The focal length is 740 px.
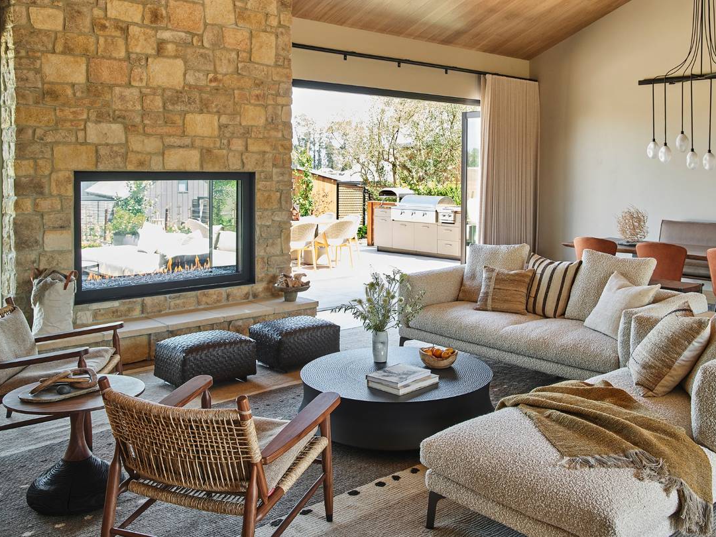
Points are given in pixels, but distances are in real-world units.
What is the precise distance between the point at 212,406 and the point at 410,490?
5.00 ft

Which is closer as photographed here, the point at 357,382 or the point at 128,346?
the point at 357,382

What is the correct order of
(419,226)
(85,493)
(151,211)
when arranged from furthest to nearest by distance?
1. (419,226)
2. (151,211)
3. (85,493)

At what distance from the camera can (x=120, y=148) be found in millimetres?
5460

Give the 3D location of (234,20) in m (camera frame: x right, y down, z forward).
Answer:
(-0.97, -1.96, 5.94)

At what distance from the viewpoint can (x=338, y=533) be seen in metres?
2.92

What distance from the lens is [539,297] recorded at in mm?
5151

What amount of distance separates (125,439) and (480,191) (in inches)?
270

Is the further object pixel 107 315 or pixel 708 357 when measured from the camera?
pixel 107 315

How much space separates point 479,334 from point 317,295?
3.67 meters

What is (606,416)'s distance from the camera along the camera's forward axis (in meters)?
2.87

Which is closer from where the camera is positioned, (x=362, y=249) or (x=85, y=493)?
(x=85, y=493)

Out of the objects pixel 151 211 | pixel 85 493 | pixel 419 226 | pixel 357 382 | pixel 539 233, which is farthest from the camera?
pixel 419 226

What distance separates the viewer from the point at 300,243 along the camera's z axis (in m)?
10.0

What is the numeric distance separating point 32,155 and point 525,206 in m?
6.00

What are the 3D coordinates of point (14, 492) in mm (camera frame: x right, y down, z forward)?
(-1489, 974, 3322)

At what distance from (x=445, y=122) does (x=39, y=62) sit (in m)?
10.2

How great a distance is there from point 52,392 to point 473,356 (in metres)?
2.59

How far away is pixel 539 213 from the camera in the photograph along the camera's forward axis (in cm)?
954

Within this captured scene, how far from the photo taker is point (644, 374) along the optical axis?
3.40 metres

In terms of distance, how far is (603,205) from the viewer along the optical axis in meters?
8.81

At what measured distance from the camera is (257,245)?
629 cm

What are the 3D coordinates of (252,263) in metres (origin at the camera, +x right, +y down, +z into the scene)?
(-0.89, -0.04, 6.31)
